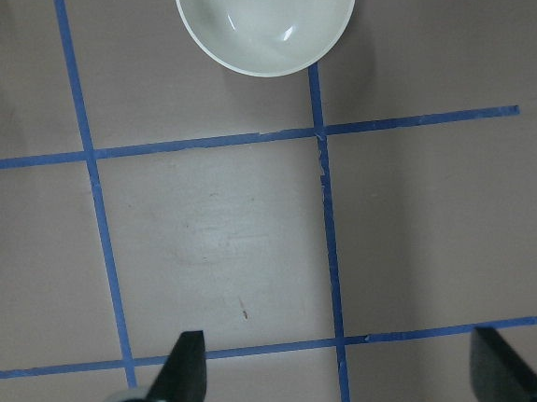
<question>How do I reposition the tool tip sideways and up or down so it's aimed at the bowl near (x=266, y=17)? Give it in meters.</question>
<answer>0.049 left / 0.189 up</answer>
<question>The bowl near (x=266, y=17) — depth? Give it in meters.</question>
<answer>0.424</answer>
